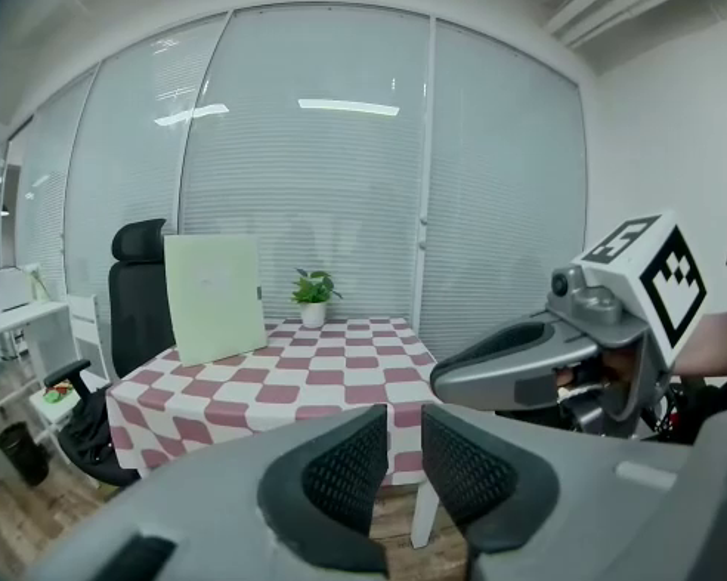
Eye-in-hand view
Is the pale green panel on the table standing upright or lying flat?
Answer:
Standing upright
What distance is there between the pink-and-white checked table at column 331, row 368 and the pale green flat panel at column 216, row 294, in cm?
Answer:
35.0 centimeters.
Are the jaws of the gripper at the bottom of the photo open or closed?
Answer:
Slightly open
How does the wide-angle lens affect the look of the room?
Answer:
It bends straight lines, so the tops of the glass panels look curved.
which is deeper point column 328, row 247 or the pale green flat panel at column 216, row 294
Answer:
Point column 328, row 247.
For this image, determine the depth of point column 225, row 136. [cm]
Answer:
82.7 centimeters.
Please tell me whether the pink-and-white checked table at column 331, row 368 or the small potted plant at column 315, row 294 is farther from the camera.
Answer:
The small potted plant.
